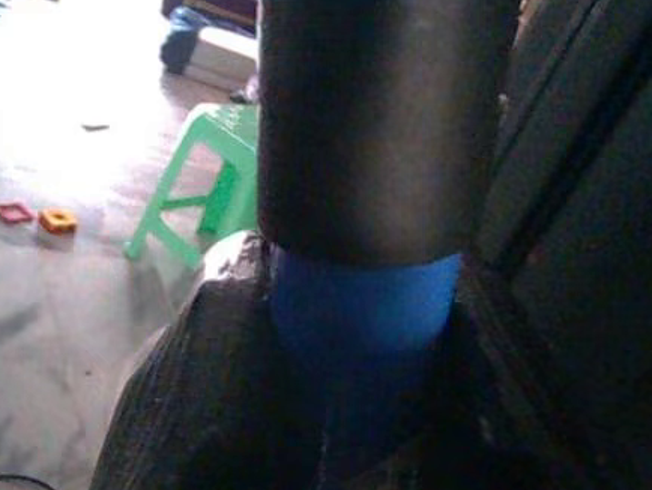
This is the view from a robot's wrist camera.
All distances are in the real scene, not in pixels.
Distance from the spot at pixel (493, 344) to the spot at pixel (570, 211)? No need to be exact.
Approximately 431 millimetres.
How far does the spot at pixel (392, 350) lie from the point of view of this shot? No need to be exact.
Roughly 65 millimetres from the viewpoint.
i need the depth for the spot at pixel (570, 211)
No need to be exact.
It's roughly 467 millimetres from the lens.
